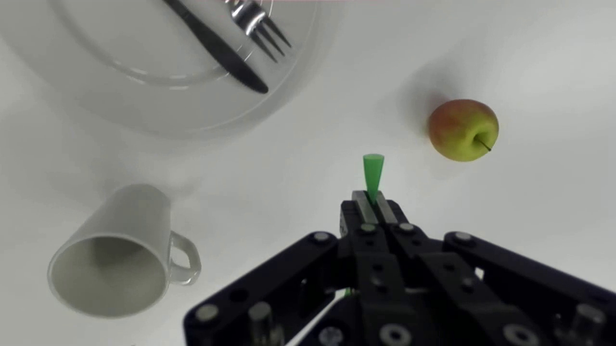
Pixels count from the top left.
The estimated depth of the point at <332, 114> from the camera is 364 mm.
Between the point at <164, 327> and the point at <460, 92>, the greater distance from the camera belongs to the point at <164, 327>.
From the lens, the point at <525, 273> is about 100 mm away.
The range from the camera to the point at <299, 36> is 297 mm.
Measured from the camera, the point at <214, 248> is 408 mm away.
